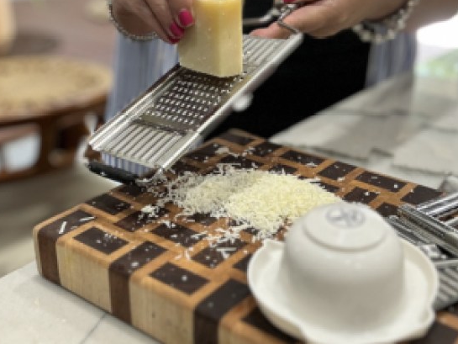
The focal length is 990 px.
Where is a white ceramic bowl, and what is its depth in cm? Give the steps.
Pixel: (343, 267)
Edge pixels: (314, 209), (373, 325)
Apparent size = sqrt((373 - 314)^2 + (325 - 209)^2) = 130 px
Physical size: about 7.8 cm
Distance from the camera = focal length * physical size / apparent size = 990 * 7.8 / 130 = 59.4 cm
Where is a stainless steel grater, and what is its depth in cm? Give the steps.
Pixel: (183, 111)
Edge pixels: (92, 170), (301, 34)
Apparent size = sqrt((301 - 92)^2 + (170 - 34)^2) = 249 px
Physical size: about 19.9 cm
Distance from the camera = focal length * physical size / apparent size = 990 * 19.9 / 249 = 79.1 cm
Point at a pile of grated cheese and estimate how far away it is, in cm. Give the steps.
Pixel: (246, 197)
Edge pixels: (159, 193), (339, 200)
Apparent size = sqrt((339 - 159)^2 + (200 - 193)^2) = 180 px
Physical size: about 13.5 cm
Distance from the camera = focal length * physical size / apparent size = 990 * 13.5 / 180 = 74.2 cm
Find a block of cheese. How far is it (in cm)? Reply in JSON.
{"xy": [214, 37], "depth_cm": 77.5}
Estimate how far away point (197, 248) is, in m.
0.682
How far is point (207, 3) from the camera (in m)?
0.775
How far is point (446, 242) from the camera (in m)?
0.694
